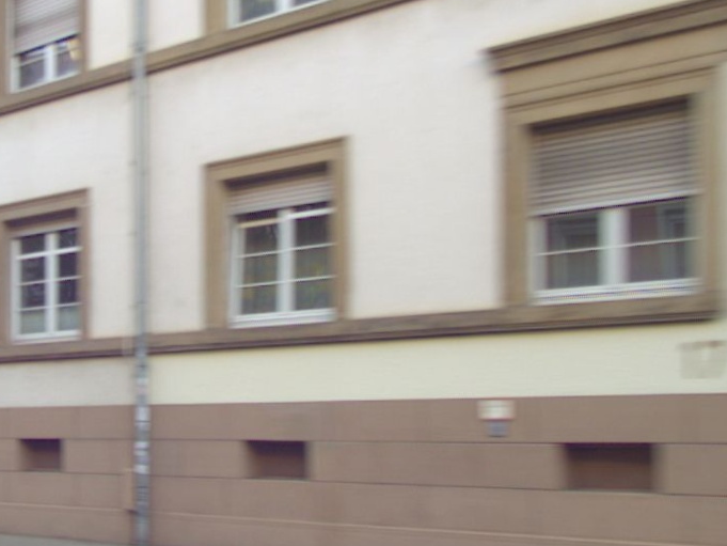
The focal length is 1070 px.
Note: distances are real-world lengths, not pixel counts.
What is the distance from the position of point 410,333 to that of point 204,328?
2485 millimetres

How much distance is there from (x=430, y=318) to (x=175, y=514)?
3655 millimetres

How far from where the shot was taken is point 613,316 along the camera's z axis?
32.6 feet

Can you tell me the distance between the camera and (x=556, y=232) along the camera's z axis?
10930mm

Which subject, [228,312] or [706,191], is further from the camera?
[228,312]

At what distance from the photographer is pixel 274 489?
37.0 ft

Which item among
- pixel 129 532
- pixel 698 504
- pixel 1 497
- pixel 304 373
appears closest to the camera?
pixel 698 504

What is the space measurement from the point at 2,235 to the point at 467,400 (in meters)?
6.64

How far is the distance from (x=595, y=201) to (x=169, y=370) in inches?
186

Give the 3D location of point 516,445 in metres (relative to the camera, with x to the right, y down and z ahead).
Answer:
(1.34, 1.53, 10.22)

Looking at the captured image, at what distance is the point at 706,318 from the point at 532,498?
6.66 ft

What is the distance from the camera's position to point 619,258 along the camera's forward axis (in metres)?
10.3

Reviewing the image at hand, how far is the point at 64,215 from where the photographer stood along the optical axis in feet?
43.5

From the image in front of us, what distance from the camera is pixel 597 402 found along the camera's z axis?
994cm

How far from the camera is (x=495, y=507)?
10.2m

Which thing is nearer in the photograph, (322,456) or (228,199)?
(322,456)

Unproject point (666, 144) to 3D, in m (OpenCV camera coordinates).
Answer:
(2.45, -1.00, 10.19)

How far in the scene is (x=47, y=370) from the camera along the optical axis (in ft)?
42.4

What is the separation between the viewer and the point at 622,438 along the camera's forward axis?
980 cm

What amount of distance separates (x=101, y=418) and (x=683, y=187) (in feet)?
21.4

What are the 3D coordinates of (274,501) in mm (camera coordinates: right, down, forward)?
(-900, 2334, 11246)

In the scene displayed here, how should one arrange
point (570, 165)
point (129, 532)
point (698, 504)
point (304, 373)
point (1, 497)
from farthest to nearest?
point (1, 497)
point (129, 532)
point (304, 373)
point (570, 165)
point (698, 504)
